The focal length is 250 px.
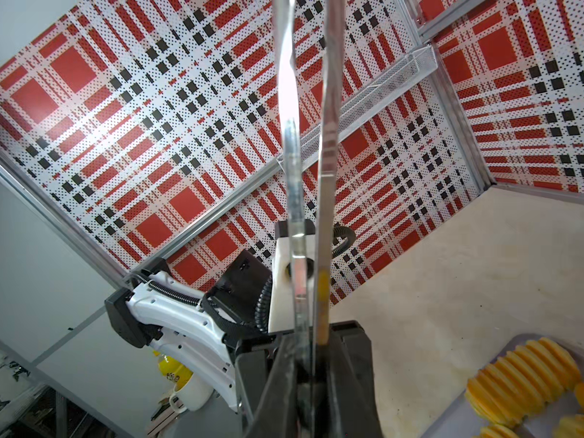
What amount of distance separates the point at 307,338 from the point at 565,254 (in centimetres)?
61.4

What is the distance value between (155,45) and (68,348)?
83.9cm

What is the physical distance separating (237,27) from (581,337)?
0.862 m

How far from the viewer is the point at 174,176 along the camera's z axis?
2.235 feet

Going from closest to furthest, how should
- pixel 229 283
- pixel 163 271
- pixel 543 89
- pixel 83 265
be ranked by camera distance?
pixel 229 283
pixel 163 271
pixel 543 89
pixel 83 265

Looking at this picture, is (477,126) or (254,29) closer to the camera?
(254,29)

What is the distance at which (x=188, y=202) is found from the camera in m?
0.702

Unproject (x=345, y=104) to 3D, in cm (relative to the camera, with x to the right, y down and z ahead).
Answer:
(14.9, -29.0, 65.1)

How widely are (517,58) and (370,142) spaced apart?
13.69 inches

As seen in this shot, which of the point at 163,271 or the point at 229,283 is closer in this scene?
the point at 229,283

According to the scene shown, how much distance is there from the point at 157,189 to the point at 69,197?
210 millimetres

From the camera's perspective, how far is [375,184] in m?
0.733

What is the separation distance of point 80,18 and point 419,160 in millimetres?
911

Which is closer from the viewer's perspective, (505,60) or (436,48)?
(505,60)

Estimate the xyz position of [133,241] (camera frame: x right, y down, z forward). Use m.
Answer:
(-0.434, 0.057, 0.718)

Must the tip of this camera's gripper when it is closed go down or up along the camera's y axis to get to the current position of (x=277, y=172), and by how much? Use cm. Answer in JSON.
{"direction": "up", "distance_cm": 17.1}

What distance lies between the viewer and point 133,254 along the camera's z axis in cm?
72.8

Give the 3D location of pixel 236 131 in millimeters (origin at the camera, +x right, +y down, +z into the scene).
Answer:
(-145, -220, 664)

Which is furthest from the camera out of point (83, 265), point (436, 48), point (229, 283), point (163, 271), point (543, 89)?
point (83, 265)

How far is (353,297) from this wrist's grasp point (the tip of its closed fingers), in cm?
67.0

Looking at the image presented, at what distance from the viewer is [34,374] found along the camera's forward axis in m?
0.804

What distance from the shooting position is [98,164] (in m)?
0.660

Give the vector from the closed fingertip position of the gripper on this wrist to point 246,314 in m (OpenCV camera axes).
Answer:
(-0.050, 0.040, 0.154)

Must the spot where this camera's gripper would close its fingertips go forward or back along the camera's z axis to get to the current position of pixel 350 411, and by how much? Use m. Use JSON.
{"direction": "back", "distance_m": 0.038}

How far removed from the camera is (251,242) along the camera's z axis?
0.743 m

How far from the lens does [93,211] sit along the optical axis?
68.9 centimetres

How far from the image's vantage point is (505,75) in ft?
1.653
